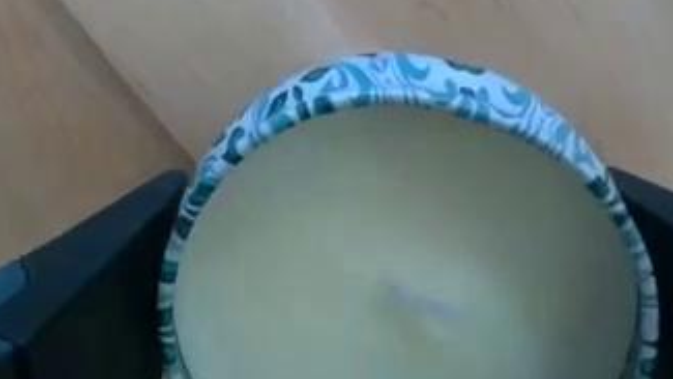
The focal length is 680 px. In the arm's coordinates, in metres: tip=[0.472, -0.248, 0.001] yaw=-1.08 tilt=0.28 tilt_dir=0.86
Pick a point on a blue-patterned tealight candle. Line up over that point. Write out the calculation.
Blue-patterned tealight candle: pixel (411, 284)
Spot straight below the gripper: (404, 209)
Gap right in the image ≈ 0.002 m
Gap up in the image ≈ -0.003 m
Image right, in the arm's axes = (cos(yaw), sin(yaw)) = (cos(-1.08), sin(-1.08)) = (0.471, -0.882)
Image up, in the arm's axes = (-sin(yaw), cos(yaw)) = (0.882, 0.471)
Move = gap right × image right + gap up × image up = 0.002 × (0.471, -0.882) + (-0.003) × (0.882, 0.471) = (-0.002, -0.003) m
Goal = tip + move = (0.472, -0.248) + (-0.002, -0.003) = (0.470, -0.251) m
Distance to move = √((-0.002)² + (-0.003)²) = 0.004 m
Lined up already (within 0.02 m)? 0.004 < 0.02, so yes
